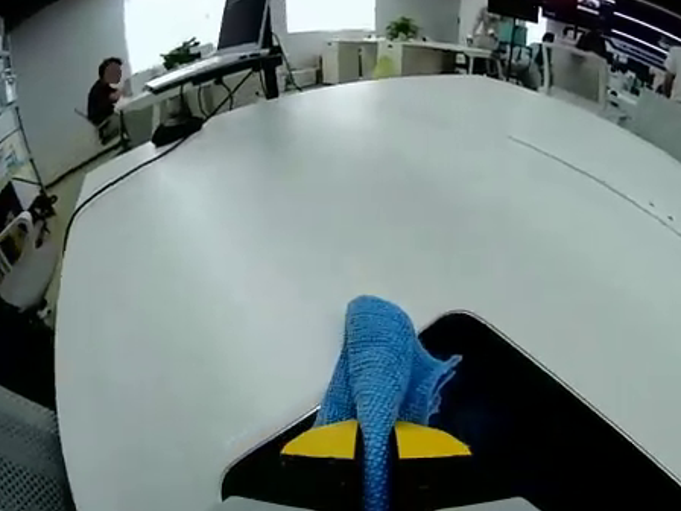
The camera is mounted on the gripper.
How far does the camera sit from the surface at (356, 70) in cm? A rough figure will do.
That's 405 centimeters.
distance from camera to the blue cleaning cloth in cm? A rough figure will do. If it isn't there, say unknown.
Close to 11 centimeters.
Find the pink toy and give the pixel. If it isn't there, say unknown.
unknown
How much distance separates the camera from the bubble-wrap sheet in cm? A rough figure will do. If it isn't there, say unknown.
unknown
